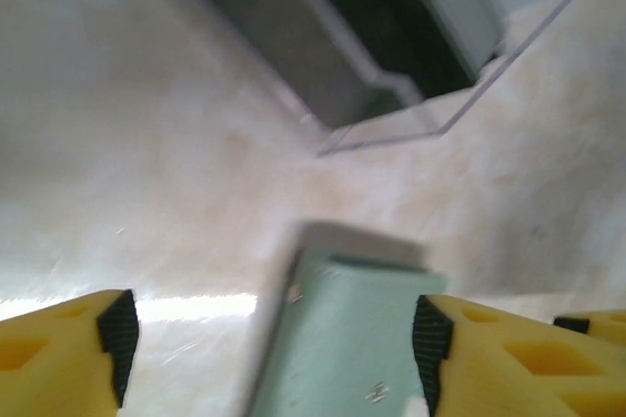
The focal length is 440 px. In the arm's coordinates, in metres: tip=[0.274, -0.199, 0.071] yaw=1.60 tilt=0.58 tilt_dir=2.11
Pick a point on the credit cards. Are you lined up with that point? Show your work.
Credit cards: at (258, 7)
Spot straight below the gripper: (185, 229)
Error right in the image ≈ 0.014 m
Error up in the image ≈ 0.069 m
Image right, in the arm's axes = (cos(yaw), sin(yaw)) = (cos(1.60), sin(1.60)) = (-0.029, 1.000)
Image up, in the arm's axes = (-sin(yaw), cos(yaw)) = (-1.000, -0.029)
Move = error right · image right + error up · image up = 0.014 · (-0.029, 1.000) + 0.069 · (-1.000, -0.029) = (-0.069, 0.012) m
New position = tip + move = (0.274, -0.199) + (-0.069, 0.012) = (0.205, -0.187) m
Length of the move = √((-0.069)² + 0.012²) = 0.070 m
Lined up (within 0.02 m)? 0.070 ≥ 0.02, so no
